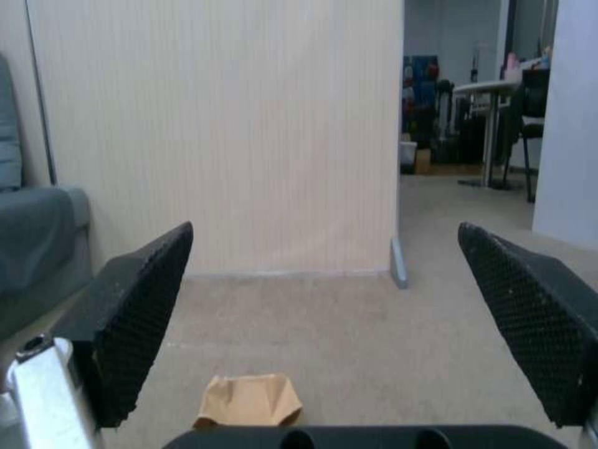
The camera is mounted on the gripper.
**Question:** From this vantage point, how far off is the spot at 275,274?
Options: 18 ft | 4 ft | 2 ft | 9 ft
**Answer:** 4 ft

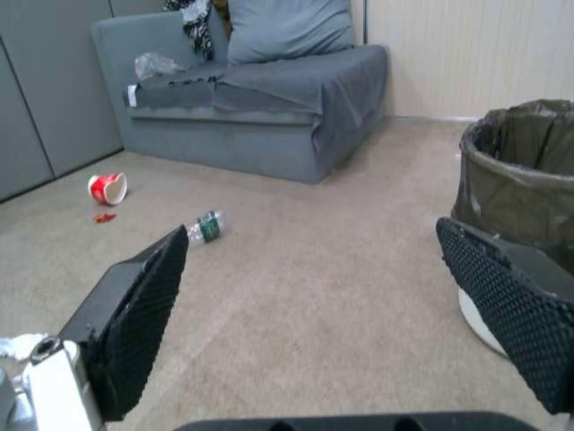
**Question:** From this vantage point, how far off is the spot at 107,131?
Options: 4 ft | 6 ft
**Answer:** 6 ft

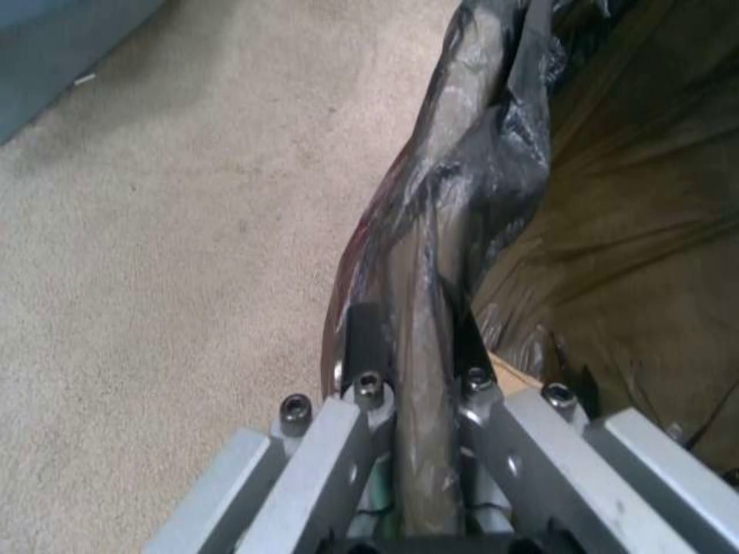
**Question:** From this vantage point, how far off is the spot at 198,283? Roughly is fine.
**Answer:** 1 ft

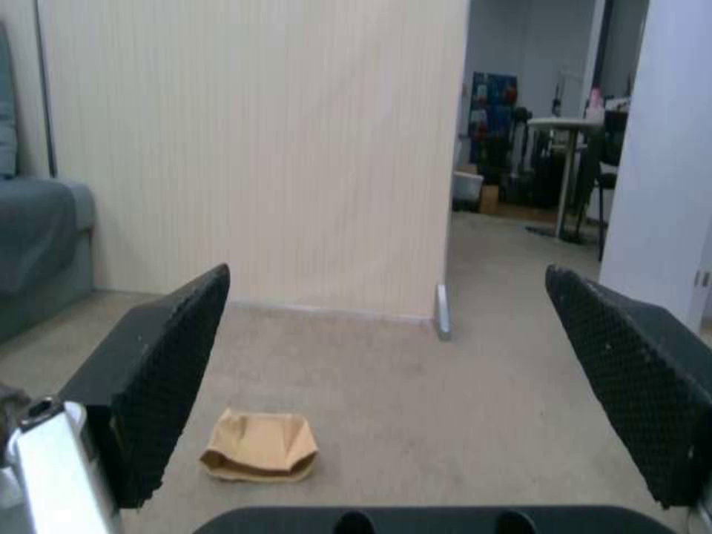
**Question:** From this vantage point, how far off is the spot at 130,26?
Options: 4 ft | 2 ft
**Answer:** 4 ft

